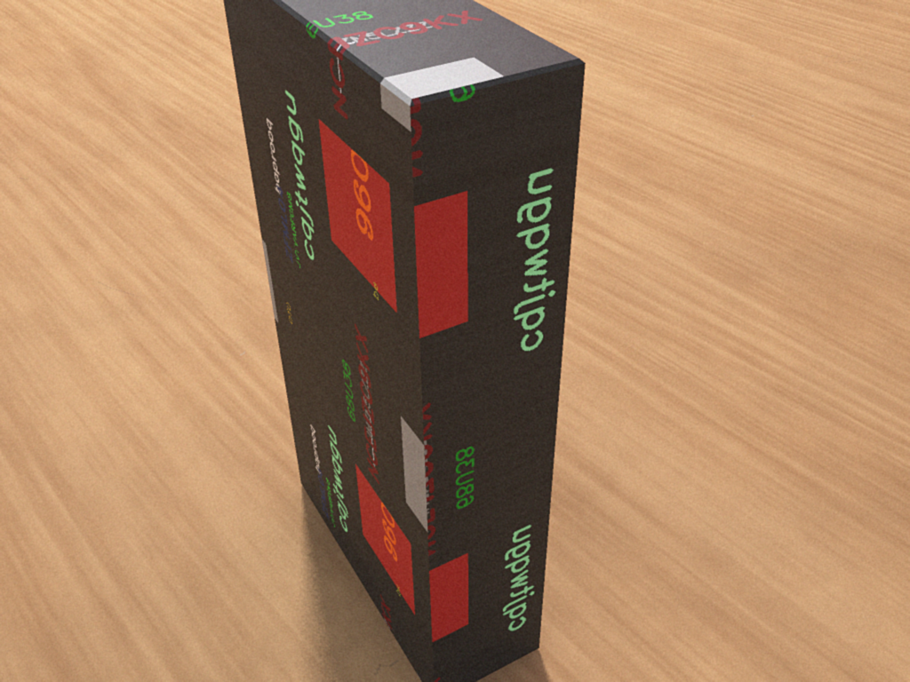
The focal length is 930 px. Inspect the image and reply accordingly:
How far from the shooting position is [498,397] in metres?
0.202

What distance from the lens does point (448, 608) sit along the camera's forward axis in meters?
0.238

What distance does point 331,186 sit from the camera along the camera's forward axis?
7.80 inches

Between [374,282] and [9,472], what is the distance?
20.9 cm

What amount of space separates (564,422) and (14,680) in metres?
0.199

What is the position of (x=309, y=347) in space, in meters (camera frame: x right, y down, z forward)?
(-0.040, 0.002, 0.257)

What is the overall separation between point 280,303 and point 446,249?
11.0cm

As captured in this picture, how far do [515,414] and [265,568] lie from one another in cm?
13.0

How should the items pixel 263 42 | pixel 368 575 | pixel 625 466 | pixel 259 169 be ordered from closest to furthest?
pixel 263 42 → pixel 259 169 → pixel 368 575 → pixel 625 466

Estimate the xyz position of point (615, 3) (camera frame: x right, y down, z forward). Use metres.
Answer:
(0.124, -0.261, 0.723)

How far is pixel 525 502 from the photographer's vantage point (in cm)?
23.0

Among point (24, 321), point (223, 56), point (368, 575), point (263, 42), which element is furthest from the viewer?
point (223, 56)

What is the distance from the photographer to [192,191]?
0.495 m

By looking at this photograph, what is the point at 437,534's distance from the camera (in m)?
0.218

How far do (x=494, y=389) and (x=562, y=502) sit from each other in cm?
13.1

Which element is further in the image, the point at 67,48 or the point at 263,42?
the point at 67,48

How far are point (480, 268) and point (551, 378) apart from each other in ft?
0.133

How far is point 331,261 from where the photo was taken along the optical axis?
0.214 metres

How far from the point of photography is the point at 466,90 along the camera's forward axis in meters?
0.156

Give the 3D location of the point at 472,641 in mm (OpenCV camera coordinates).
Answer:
(5, 81, 253)

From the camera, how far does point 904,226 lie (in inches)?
18.09

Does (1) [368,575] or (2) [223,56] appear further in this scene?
(2) [223,56]
